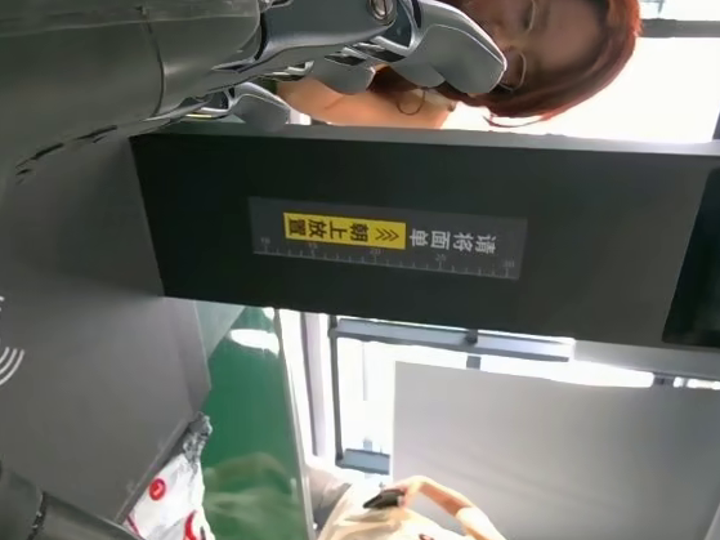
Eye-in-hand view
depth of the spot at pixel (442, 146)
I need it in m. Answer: Around 0.308 m.
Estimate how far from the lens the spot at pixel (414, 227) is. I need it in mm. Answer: Around 333 mm.
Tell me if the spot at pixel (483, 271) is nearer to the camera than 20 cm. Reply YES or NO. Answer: NO.
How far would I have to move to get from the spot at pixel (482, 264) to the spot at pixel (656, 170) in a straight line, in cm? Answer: Around 10.5 cm.
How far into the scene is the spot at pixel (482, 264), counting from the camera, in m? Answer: Around 0.334 m.
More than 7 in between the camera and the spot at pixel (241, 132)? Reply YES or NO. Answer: YES.
